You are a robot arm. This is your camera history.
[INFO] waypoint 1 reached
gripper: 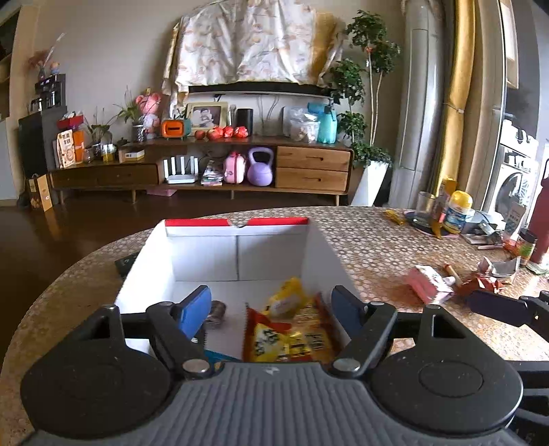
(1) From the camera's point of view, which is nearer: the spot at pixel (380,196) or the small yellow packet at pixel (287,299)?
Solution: The small yellow packet at pixel (287,299)
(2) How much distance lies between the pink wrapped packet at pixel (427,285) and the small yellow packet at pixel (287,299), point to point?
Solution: 219 mm
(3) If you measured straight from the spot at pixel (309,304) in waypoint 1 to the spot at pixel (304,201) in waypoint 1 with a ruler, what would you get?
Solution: 1578 mm
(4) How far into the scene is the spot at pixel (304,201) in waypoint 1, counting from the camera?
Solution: 1816 mm
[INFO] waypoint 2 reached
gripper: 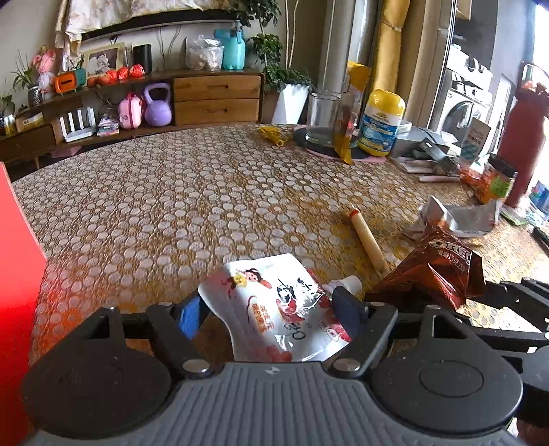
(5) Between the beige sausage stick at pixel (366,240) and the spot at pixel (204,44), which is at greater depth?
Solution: The spot at pixel (204,44)
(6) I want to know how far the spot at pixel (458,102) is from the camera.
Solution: 1193 mm
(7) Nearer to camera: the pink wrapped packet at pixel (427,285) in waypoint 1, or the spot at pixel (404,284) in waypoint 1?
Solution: The pink wrapped packet at pixel (427,285) in waypoint 1
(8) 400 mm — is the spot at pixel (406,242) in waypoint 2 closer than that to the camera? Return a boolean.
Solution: True
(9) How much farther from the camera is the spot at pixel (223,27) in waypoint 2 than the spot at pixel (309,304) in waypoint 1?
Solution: 944 mm
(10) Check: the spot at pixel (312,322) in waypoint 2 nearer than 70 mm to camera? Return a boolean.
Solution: False
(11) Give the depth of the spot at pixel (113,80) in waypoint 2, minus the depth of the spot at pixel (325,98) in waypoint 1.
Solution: -568 mm
